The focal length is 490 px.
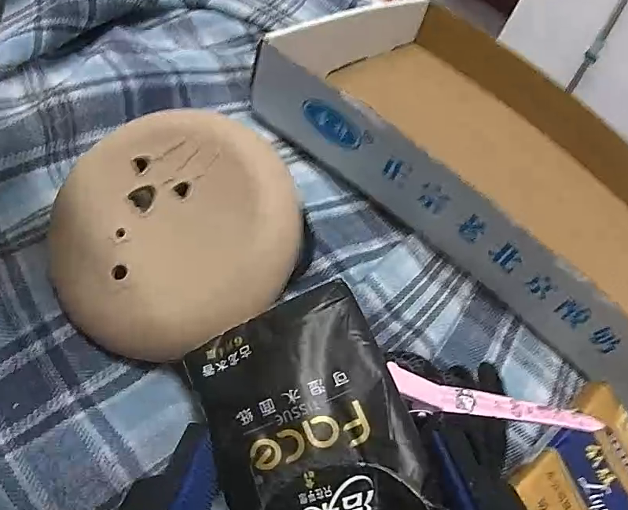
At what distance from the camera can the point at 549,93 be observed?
0.981 feet

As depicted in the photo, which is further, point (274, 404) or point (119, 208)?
point (119, 208)

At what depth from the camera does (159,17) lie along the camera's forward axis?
0.879ft

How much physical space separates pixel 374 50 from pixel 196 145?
0.198 meters

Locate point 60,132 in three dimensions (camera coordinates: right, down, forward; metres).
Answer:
(-0.105, -0.054, 0.178)

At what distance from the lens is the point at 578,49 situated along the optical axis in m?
1.088

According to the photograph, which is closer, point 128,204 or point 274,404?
point 274,404

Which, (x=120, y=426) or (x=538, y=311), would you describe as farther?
(x=538, y=311)

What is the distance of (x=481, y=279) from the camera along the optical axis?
19.9 cm

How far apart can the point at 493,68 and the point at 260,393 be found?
30.0 centimetres

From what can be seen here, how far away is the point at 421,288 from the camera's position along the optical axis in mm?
189

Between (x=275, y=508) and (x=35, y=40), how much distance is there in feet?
0.781

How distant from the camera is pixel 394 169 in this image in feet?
0.643

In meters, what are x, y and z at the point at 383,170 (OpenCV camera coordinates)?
(0.029, -0.036, 0.200)

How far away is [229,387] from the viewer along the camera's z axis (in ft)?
0.373

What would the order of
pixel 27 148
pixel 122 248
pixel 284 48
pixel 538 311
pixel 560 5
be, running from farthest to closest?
pixel 560 5 → pixel 284 48 → pixel 538 311 → pixel 27 148 → pixel 122 248

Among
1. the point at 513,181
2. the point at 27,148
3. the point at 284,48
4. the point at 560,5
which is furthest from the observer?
the point at 560,5

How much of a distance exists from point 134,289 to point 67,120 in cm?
10.0

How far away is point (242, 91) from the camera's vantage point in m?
0.245

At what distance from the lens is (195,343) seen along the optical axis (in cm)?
12.6

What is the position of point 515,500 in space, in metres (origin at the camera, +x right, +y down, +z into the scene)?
(0.039, 0.046, 0.078)

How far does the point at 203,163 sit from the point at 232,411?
75mm
